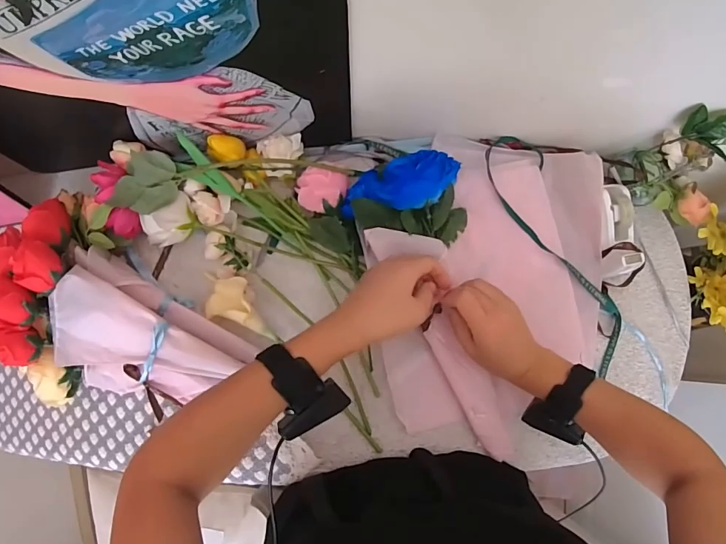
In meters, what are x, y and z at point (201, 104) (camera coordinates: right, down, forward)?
(-0.163, -0.167, 0.411)

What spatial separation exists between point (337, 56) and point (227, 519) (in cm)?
80.1

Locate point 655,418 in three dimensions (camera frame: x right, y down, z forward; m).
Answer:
(0.264, 0.132, 0.335)

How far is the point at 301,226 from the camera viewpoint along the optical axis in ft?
1.604

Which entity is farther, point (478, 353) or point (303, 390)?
point (478, 353)

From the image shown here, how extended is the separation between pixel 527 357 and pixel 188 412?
1.024 ft

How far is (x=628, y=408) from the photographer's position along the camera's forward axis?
355 millimetres

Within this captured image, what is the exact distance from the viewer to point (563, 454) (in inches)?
18.71

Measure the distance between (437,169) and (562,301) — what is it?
21.4 cm

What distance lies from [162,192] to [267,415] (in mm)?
274

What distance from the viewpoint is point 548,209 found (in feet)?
1.635

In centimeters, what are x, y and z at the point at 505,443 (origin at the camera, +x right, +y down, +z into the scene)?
(15.8, 19.4, 46.9)

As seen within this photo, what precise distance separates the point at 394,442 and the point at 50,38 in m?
0.523

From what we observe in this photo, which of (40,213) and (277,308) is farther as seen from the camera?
(277,308)

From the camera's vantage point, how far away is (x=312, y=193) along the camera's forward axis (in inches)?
18.84

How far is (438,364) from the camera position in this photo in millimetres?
474

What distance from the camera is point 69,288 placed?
0.392m

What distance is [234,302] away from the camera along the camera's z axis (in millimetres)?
457

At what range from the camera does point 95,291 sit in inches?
15.67

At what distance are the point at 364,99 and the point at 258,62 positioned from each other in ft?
0.414

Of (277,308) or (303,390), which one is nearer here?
(303,390)
